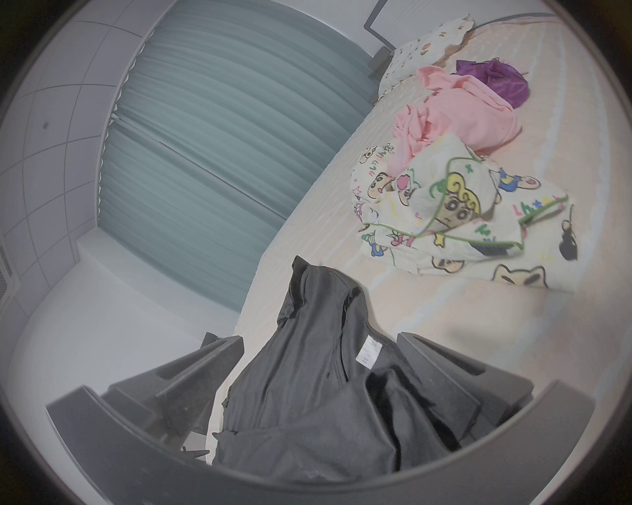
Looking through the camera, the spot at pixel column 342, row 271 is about 30.2 cm away.
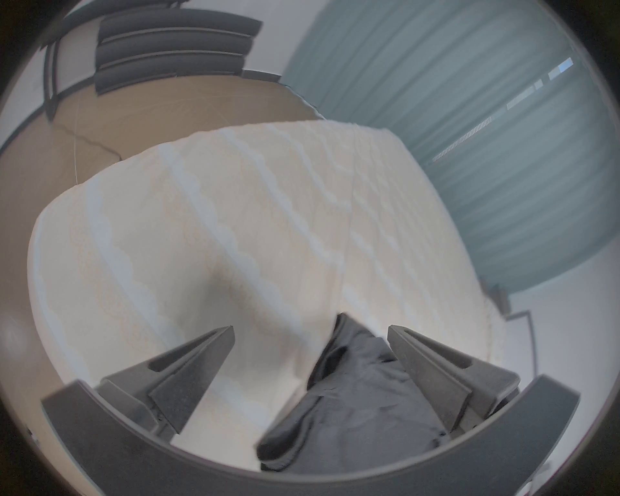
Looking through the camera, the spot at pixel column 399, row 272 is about 26.7 cm away.
